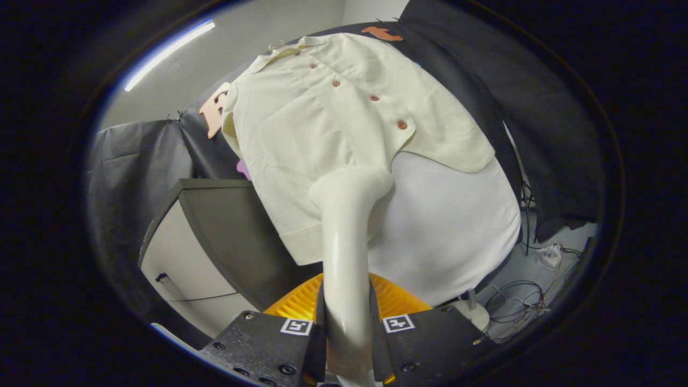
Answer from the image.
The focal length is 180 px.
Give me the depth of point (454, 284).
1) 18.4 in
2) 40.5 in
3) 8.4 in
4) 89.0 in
3
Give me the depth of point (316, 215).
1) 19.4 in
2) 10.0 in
2
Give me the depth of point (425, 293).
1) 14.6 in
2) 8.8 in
2
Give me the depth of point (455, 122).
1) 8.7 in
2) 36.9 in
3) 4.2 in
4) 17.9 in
1
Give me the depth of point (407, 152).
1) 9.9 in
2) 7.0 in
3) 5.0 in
1
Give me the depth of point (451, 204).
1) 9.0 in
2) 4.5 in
1
